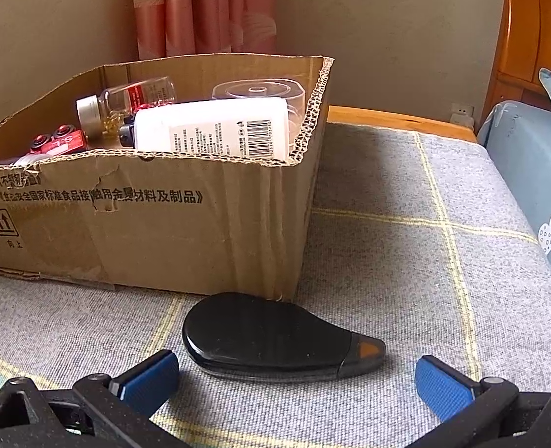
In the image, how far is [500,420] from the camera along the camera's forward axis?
66 mm

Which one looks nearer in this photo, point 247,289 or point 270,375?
point 270,375

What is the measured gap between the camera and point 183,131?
18.4cm

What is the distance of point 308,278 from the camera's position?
188 millimetres

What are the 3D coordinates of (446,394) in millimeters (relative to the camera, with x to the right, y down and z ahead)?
(54, 52, 97)

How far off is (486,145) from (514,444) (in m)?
1.162

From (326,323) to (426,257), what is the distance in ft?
0.284

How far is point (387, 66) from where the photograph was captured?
3.751ft

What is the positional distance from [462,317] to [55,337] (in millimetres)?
208

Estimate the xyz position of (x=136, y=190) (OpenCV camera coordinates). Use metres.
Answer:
(-0.055, -0.015, 0.139)

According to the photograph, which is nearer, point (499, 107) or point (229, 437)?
point (229, 437)

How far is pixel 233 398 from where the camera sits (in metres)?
0.135

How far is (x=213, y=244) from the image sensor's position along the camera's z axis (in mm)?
151

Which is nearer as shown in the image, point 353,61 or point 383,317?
point 383,317

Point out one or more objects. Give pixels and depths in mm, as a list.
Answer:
- cardboard box [124,230]: 153 mm
- black teardrop-shaped case [276,338]: 145 mm

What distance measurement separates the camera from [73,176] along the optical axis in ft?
0.453

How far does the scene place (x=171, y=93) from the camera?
0.312 meters

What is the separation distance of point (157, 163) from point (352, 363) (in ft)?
0.354
